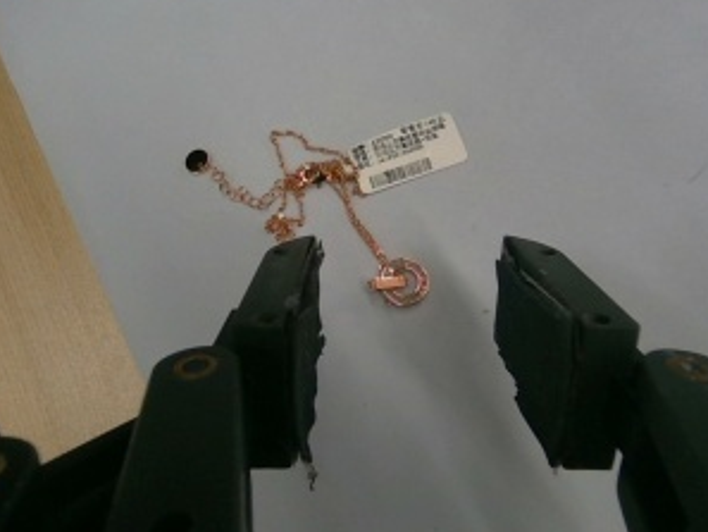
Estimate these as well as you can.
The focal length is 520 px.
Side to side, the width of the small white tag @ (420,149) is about 15 millimetres.
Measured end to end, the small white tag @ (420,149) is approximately 29 millimetres.
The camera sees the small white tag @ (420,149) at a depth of 142 millimetres.
